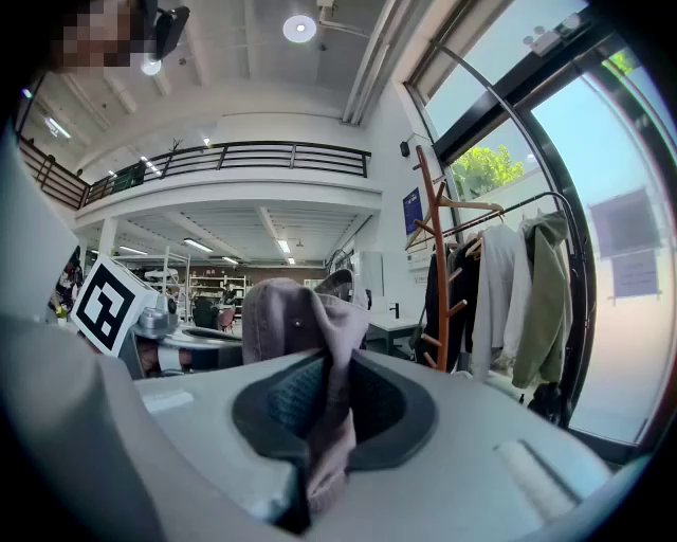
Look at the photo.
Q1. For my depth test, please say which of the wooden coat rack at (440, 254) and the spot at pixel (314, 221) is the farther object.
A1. The spot at pixel (314, 221)

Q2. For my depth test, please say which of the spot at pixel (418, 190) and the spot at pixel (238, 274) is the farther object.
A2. The spot at pixel (238, 274)

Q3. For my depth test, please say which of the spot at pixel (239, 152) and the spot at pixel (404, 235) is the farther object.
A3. The spot at pixel (239, 152)

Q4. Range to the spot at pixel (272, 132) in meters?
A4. 2.24 m

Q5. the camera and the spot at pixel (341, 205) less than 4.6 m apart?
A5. Yes

